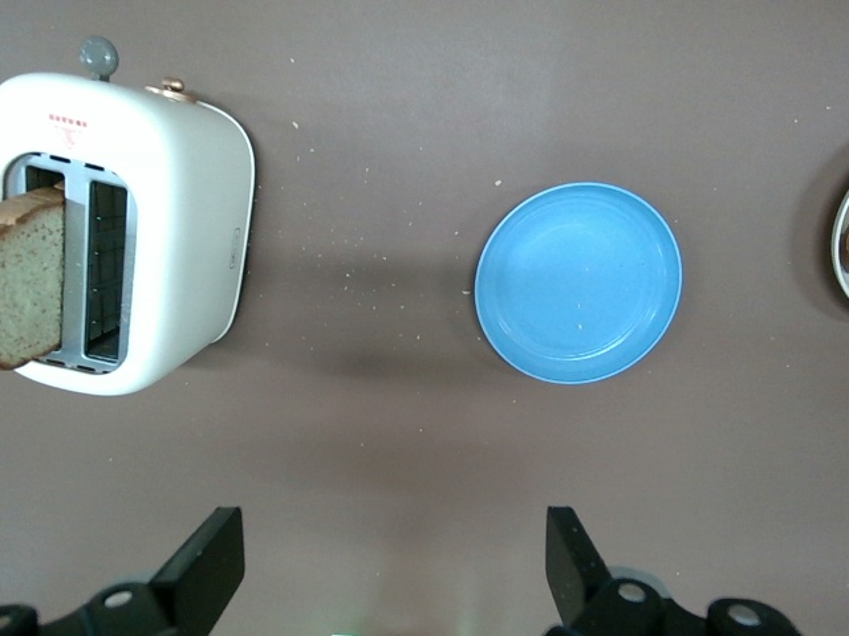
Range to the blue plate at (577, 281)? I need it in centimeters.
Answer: 51.0 centimeters
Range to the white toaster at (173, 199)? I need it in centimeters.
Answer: 34.5 centimeters
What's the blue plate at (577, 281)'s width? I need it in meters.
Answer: 0.201 meters
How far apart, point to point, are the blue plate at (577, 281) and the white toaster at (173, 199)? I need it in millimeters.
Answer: 363 millimeters
